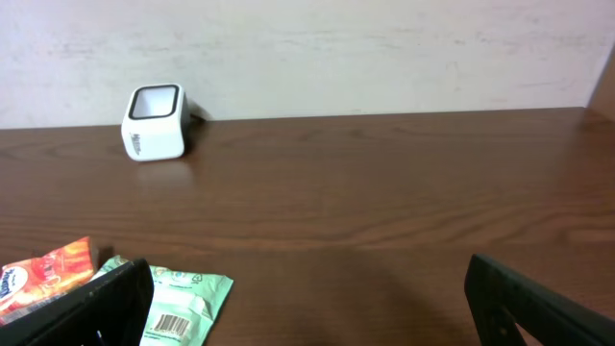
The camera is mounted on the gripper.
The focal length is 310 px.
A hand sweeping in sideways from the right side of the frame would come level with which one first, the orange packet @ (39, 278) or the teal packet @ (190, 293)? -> the teal packet
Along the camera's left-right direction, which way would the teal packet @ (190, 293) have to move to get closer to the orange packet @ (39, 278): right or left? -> left
